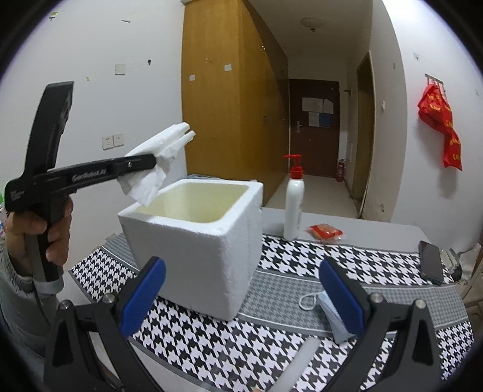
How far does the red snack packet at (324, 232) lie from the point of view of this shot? 42cm
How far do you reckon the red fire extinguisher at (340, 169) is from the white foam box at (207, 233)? 374cm
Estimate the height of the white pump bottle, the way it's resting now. 16cm
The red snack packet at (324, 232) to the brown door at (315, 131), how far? 357cm
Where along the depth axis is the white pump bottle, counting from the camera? 38cm
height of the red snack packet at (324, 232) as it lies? 3cm
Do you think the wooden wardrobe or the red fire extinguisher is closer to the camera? the wooden wardrobe
